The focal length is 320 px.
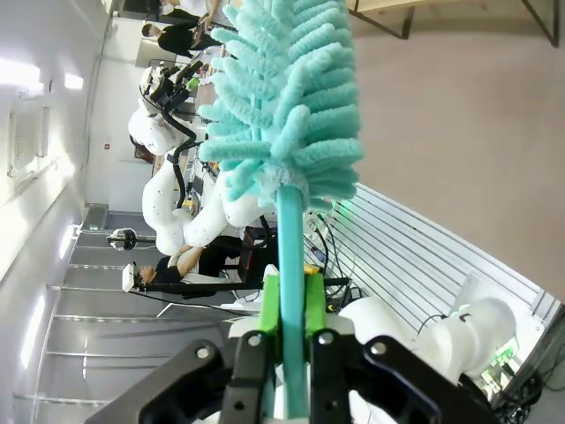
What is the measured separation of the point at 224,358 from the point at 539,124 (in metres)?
0.568

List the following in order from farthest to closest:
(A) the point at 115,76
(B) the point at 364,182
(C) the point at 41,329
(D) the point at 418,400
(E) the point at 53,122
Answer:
(A) the point at 115,76 > (E) the point at 53,122 > (C) the point at 41,329 > (B) the point at 364,182 > (D) the point at 418,400

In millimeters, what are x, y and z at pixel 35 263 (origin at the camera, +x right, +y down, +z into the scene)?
(-2820, 521, 2826)

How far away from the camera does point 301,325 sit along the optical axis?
0.383 ft

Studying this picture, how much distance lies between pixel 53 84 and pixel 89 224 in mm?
2935

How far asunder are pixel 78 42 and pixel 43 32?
135.1 cm

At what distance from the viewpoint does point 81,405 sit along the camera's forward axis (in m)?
2.048

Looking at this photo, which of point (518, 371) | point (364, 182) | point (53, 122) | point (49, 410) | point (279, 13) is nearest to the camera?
point (279, 13)

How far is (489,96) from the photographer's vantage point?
0.476 m

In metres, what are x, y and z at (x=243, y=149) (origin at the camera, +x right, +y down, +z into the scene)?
(-0.015, -0.026, 0.120)

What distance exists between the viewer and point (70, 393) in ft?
6.870

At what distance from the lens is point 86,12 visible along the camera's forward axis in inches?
121.22

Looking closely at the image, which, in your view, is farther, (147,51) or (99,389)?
(147,51)

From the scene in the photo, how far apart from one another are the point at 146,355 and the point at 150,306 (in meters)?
0.867

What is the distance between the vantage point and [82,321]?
301.0 cm

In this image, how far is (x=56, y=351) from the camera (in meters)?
2.442

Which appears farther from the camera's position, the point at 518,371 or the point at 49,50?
the point at 49,50

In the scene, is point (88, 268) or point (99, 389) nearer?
point (99, 389)

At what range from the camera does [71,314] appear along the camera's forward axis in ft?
9.832

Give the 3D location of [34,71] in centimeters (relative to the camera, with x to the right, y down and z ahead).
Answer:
(-234.4, -137.7, 211.1)

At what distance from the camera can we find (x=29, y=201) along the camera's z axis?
2.552 metres

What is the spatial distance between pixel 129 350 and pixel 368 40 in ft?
11.487

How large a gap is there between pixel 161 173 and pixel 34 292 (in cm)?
305.6
